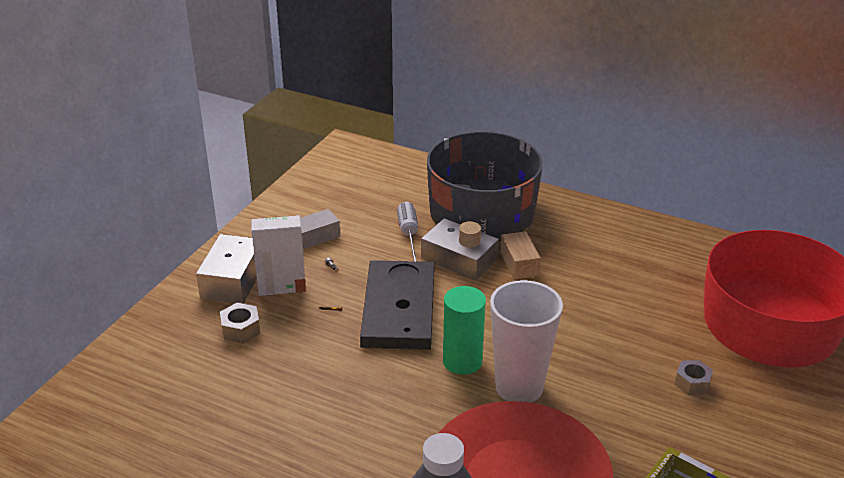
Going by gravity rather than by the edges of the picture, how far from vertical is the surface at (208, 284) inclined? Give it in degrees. 0
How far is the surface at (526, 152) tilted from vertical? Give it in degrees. 3
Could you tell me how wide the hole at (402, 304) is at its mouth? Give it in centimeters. 1.6
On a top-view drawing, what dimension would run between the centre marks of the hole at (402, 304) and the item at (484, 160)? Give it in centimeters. 22.2
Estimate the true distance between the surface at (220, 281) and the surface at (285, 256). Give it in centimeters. 7.6
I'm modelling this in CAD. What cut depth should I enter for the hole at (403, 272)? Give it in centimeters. 0.4
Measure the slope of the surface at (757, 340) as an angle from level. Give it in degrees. 83
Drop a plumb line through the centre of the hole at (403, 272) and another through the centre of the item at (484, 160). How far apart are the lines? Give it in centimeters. 17.4
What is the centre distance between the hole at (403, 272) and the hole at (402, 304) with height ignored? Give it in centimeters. 5.5
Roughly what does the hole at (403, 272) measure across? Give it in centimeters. 3.4
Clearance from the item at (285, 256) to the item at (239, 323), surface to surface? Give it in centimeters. 3.9
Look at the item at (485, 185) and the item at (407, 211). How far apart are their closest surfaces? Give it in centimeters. 1.8
